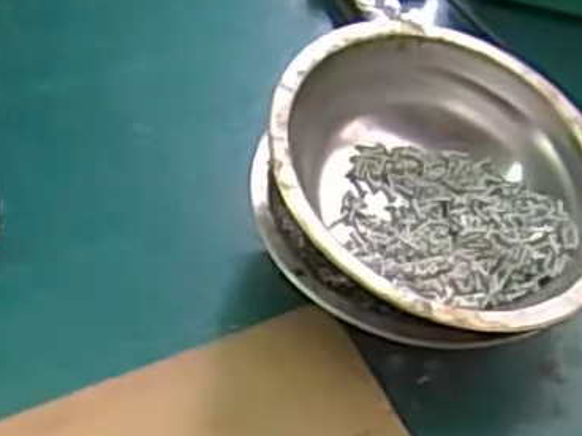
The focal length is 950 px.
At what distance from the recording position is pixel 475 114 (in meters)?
0.361

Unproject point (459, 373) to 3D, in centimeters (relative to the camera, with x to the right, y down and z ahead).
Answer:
(6.1, 5.7, 35.0)

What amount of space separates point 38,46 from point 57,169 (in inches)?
2.94

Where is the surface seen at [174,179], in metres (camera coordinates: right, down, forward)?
(-0.049, -0.016, 0.398)

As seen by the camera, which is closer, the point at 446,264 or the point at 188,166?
the point at 446,264

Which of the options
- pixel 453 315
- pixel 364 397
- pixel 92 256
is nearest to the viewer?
pixel 453 315

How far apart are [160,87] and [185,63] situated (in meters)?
0.018

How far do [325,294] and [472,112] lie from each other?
0.095 meters

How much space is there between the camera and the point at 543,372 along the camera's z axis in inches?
13.88

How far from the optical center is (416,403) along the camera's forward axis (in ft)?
1.114

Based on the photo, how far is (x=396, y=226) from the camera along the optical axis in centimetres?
35.6

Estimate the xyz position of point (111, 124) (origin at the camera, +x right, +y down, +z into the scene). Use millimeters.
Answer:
(-78, -41, 412)

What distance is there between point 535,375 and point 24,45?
265 mm

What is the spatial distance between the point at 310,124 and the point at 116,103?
113mm

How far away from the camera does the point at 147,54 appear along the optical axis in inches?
17.35

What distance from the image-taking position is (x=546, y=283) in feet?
1.118

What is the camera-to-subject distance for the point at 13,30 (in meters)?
0.438

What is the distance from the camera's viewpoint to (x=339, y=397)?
0.335 metres

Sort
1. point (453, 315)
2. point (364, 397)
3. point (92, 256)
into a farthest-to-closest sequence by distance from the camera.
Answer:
1. point (92, 256)
2. point (364, 397)
3. point (453, 315)

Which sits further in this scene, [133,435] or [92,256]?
[92,256]

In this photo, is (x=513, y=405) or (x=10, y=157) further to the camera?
(x=10, y=157)

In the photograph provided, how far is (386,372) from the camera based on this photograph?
13.64 inches

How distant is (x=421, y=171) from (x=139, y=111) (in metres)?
0.127
